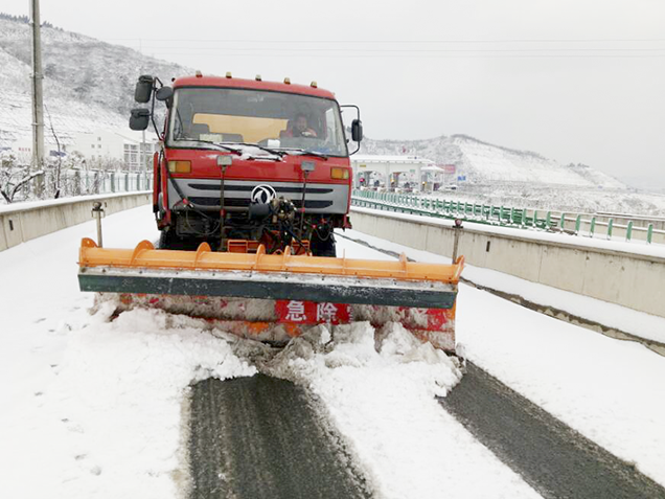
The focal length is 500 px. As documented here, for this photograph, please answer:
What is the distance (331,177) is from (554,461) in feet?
11.5

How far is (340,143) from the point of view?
233 inches

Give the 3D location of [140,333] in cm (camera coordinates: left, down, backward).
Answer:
(166, 72, -427)

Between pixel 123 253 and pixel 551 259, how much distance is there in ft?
18.2

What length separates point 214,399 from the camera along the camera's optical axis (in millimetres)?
3624

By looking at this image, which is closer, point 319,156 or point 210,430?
point 210,430

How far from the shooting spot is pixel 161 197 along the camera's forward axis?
5.53m

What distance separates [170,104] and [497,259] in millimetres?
5697

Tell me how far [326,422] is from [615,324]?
3.89 metres

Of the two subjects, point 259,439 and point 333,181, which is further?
point 333,181

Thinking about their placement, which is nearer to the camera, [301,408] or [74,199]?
[301,408]

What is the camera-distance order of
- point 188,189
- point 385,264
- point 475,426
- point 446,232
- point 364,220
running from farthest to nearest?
point 364,220
point 446,232
point 188,189
point 385,264
point 475,426

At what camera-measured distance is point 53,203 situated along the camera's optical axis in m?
12.1

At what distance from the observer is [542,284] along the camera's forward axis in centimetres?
708

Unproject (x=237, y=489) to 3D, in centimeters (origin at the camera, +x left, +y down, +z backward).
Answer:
(49, 124, -257)

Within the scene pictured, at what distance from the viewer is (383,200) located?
41.3 metres

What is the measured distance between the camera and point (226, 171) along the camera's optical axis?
5149 millimetres

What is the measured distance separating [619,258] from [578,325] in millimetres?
927

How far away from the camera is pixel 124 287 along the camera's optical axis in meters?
3.92

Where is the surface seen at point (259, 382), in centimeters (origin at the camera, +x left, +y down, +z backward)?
(58, 106, -396)

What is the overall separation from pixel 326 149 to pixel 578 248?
3.48 meters

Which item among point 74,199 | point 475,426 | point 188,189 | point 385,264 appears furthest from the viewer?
point 74,199

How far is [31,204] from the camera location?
419 inches
